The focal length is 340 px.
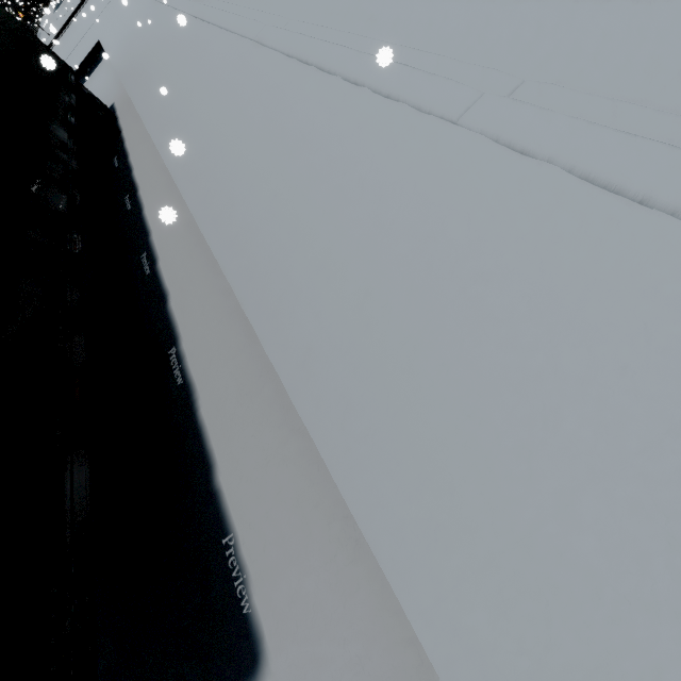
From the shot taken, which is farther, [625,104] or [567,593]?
[625,104]

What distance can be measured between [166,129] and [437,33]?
5113mm

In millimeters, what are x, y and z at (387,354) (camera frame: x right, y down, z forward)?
(337, 102, 2426)

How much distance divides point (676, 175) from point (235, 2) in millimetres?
10188

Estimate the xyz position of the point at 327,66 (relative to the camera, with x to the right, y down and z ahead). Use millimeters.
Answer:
(-164, -3373, 4191)

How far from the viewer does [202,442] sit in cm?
370

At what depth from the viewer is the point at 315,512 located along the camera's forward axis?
9.09ft

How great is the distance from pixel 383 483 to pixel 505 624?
85cm

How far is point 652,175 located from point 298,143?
335 cm

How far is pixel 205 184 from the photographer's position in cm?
477

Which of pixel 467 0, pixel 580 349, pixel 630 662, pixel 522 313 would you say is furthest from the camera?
pixel 467 0

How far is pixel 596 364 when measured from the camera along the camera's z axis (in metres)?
1.79

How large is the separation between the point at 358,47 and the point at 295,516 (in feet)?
18.2

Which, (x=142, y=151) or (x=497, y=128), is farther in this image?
(x=142, y=151)

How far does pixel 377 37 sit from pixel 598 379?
5.00m

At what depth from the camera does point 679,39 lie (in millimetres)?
2449

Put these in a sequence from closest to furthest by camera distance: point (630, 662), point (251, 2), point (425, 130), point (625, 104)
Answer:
point (630, 662)
point (625, 104)
point (425, 130)
point (251, 2)

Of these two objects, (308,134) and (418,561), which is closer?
(418,561)

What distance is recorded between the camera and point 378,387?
2.37 m

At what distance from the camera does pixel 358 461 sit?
2250mm

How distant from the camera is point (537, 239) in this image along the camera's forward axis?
2.17 m

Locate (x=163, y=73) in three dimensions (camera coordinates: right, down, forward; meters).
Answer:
(-4.11, -6.18, 7.89)

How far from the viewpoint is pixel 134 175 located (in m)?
7.83
